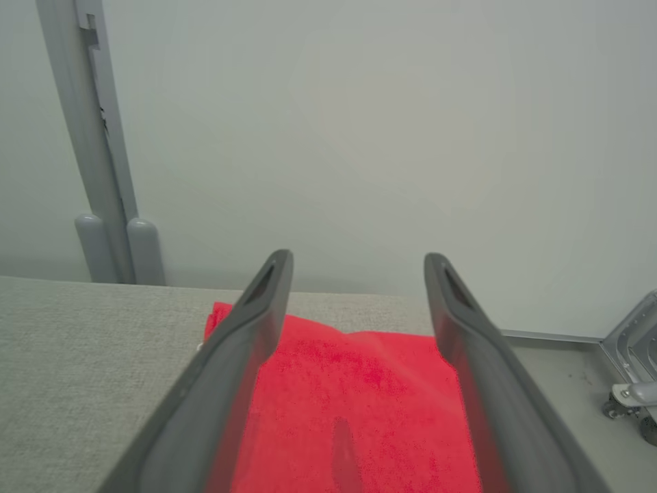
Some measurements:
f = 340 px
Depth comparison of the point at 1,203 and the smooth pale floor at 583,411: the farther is the smooth pale floor at 583,411.
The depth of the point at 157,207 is 48.8 cm.
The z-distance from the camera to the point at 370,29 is 35.6 cm.
